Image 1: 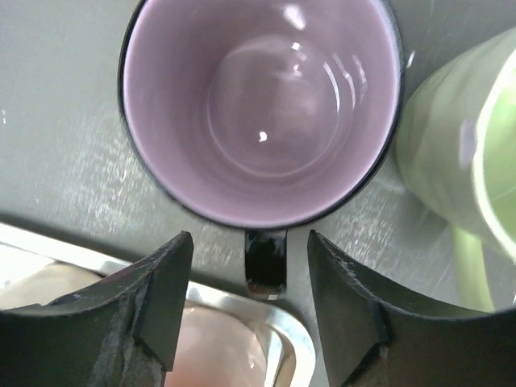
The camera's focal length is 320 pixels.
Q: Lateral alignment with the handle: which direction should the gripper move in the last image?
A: Right.
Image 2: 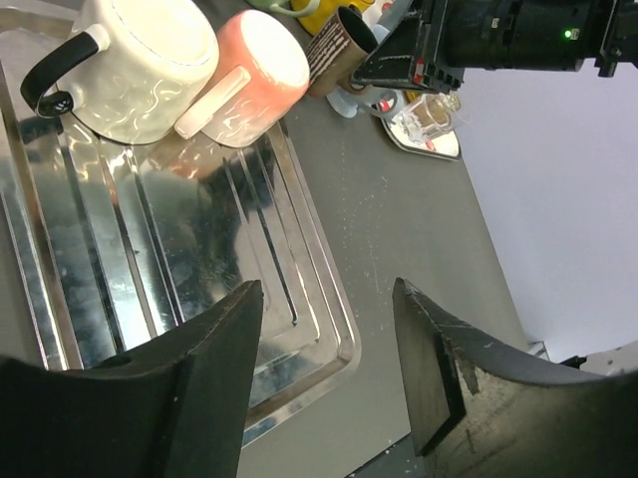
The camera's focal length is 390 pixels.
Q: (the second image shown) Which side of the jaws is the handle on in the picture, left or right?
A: Left.
